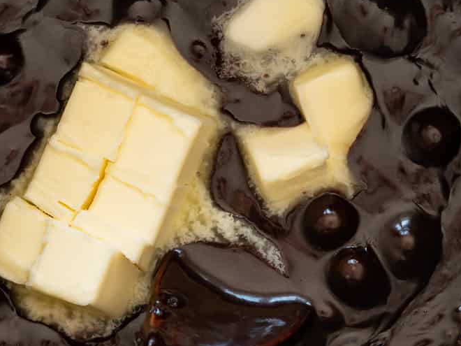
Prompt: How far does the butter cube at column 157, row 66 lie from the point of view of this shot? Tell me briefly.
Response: About 0.444 metres.

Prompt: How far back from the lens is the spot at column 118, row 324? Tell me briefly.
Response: Approximately 0.450 metres.

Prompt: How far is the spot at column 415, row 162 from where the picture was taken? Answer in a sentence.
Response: It's 0.446 metres away.

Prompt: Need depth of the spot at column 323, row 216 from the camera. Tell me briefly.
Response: 0.444 metres or so.

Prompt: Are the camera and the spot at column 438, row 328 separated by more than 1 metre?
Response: no

